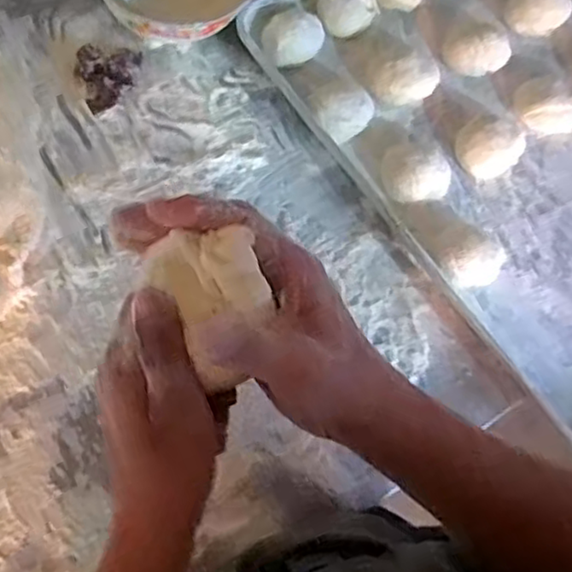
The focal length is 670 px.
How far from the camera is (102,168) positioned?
66.5cm

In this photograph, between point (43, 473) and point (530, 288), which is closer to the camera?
point (43, 473)

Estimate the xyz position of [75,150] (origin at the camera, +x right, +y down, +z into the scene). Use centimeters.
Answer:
(-22.2, -14.3, 66.7)

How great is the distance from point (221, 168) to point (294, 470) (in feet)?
0.99

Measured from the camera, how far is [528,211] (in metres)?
0.73

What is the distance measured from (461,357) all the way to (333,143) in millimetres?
241

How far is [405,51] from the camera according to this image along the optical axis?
28.84 inches

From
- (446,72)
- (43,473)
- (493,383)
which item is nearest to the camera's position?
(43,473)

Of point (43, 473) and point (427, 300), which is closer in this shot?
point (43, 473)

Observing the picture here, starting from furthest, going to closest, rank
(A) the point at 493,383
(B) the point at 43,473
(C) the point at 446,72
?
(C) the point at 446,72
(A) the point at 493,383
(B) the point at 43,473

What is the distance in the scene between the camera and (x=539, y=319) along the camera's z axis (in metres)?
0.70

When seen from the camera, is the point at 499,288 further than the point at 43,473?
Yes

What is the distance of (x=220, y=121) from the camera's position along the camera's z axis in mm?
706

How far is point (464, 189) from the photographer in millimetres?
724

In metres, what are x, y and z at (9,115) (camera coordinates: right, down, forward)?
(-0.281, -0.174, 0.631)

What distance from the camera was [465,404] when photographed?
2.191ft

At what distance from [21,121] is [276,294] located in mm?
448

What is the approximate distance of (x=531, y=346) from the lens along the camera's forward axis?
692 millimetres

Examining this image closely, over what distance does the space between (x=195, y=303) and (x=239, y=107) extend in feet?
1.44

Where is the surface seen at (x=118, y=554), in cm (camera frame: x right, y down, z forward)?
(-8.3, 13.0, 33.2)

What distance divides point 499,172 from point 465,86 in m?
0.11

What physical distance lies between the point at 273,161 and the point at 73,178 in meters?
0.21

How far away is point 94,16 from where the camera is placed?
2.312ft
